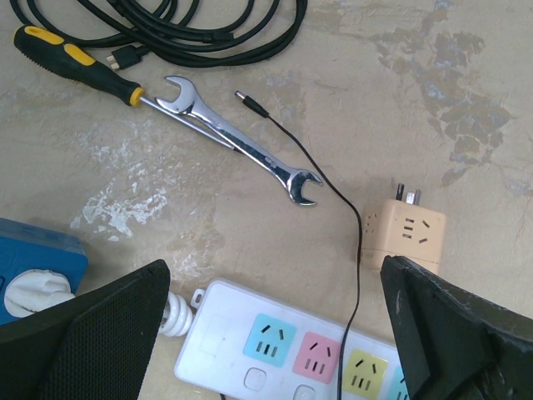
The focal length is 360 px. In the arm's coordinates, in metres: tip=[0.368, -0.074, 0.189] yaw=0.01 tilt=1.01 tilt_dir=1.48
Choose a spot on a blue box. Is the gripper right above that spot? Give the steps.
Blue box: pixel (18, 247)
Where the gripper would land: (257, 261)
Gap right in the picture ≈ -0.150 m
Gap up in the picture ≈ 0.007 m
Picture right, in the arm's axes = (cos(yaw), sin(yaw)) = (cos(0.01), sin(0.01)) = (1.000, 0.010)
Picture up, in the arm's axes = (-sin(yaw), cos(yaw)) = (-0.010, 1.000)
Move = gap right × picture right + gap up × picture up = -0.150 × (1.000, 0.010) + 0.007 × (-0.010, 1.000) = (-0.150, 0.005) m
Target = tip + move = (0.368, -0.074) + (-0.150, 0.005) = (0.218, -0.069) m
Distance to move = √((-0.150)² + 0.005²) = 0.150 m
Lined up (within 0.02 m)? 0.150 ≥ 0.02, so no
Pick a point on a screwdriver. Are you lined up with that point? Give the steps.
Screwdriver: pixel (55, 54)
Where the gripper would land: (257, 261)
Gap right in the picture ≈ -0.166 m
Gap up in the picture ≈ 0.161 m
Picture right, in the arm's axes = (cos(yaw), sin(yaw)) = (cos(0.01), sin(0.01)) = (1.000, 0.010)
Picture up, in the arm's axes = (-sin(yaw), cos(yaw)) = (-0.010, 1.000)
Move = gap right × picture right + gap up × picture up = -0.166 × (1.000, 0.010) + 0.161 × (-0.010, 1.000) = (-0.168, 0.159) m
Target = tip + move = (0.368, -0.074) + (-0.168, 0.159) = (0.200, 0.085) m
Distance to move = √((-0.168)² + 0.159²) = 0.231 m
Lined up (within 0.02 m)? 0.231 ≥ 0.02, so no
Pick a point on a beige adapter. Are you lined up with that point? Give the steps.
Beige adapter: pixel (404, 227)
Where the gripper would land: (257, 261)
Gap right in the picture ≈ 0.112 m
Gap up in the picture ≈ 0.028 m
Picture right, in the arm's axes = (cos(yaw), sin(yaw)) = (cos(0.01), sin(0.01)) = (1.000, 0.010)
Picture up, in the arm's axes = (-sin(yaw), cos(yaw)) = (-0.010, 1.000)
Move = gap right × picture right + gap up × picture up = 0.112 × (1.000, 0.010) + 0.028 × (-0.010, 1.000) = (0.112, 0.029) m
Target = tip + move = (0.368, -0.074) + (0.112, 0.029) = (0.480, -0.045) m
Distance to move = √(0.112² + 0.029²) = 0.116 m
Lined up (within 0.02 m)? 0.116 ≥ 0.02, so no
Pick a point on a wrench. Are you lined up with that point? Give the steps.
Wrench: pixel (187, 104)
Where the gripper would land: (257, 261)
Gap right in the picture ≈ -0.066 m
Gap up in the picture ≈ 0.137 m
Picture right, in the arm's axes = (cos(yaw), sin(yaw)) = (cos(0.01), sin(0.01)) = (1.000, 0.010)
Picture up, in the arm's axes = (-sin(yaw), cos(yaw)) = (-0.010, 1.000)
Move = gap right × picture right + gap up × picture up = -0.066 × (1.000, 0.010) + 0.137 × (-0.010, 1.000) = (-0.067, 0.136) m
Target = tip + move = (0.368, -0.074) + (-0.067, 0.136) = (0.301, 0.062) m
Distance to move = √((-0.067)² + 0.136²) = 0.152 m
Lined up (within 0.02 m)? 0.152 ≥ 0.02, so no
